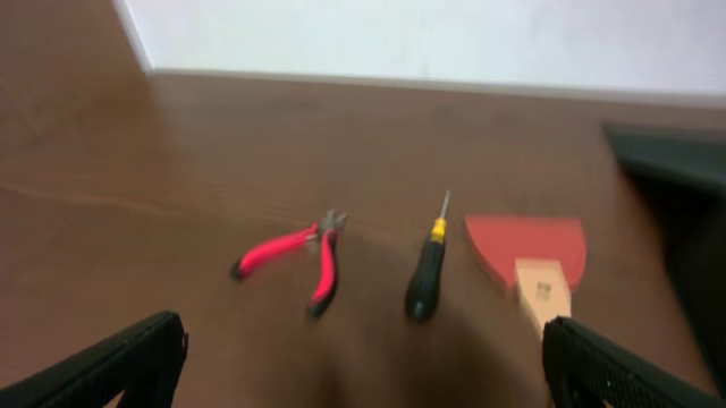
Question: Is the arm lined up on the pliers, give or take 2 in?
Answer: no

Question: For alignment with the black screwdriver, would you move the gripper left or right?
Answer: right

Question: How much further along its pointing direction must the tool tip go to reach the level of the pliers?
Answer: 8.4 in

Question: How much approach distance remains between the fingertips and the black screwdriver?
Answer: 5.5 in

